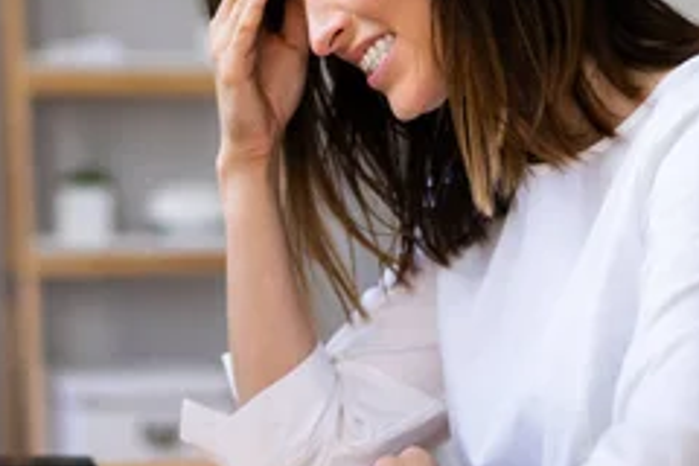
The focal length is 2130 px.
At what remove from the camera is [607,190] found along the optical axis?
5.66 ft

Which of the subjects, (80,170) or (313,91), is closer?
(313,91)

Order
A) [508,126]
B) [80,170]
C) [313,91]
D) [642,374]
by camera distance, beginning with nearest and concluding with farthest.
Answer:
[642,374] → [508,126] → [313,91] → [80,170]

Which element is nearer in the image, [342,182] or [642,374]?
[642,374]

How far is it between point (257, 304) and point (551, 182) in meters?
0.30

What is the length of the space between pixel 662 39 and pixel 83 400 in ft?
7.04

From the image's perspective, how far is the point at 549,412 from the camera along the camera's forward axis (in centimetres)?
172

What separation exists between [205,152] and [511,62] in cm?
246

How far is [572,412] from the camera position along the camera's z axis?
5.54 ft

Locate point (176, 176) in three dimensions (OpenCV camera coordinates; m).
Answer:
(-0.33, -0.11, 4.10)

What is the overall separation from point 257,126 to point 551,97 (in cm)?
37

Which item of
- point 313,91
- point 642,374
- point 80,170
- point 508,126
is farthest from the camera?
point 80,170

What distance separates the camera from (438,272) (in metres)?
1.94

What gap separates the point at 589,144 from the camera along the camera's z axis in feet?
5.56

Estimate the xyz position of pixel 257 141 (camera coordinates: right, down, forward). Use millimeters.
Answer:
(-85, -85, 1970)

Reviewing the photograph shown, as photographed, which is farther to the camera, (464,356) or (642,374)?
(464,356)

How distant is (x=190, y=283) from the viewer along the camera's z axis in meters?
4.13

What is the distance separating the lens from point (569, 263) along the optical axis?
177 centimetres

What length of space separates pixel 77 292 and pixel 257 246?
2154 millimetres

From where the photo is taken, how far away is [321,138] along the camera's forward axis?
2031mm

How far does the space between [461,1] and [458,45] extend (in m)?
0.04

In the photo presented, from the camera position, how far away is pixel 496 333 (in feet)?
6.00

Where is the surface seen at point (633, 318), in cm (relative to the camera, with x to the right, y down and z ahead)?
(22, 7, 166)
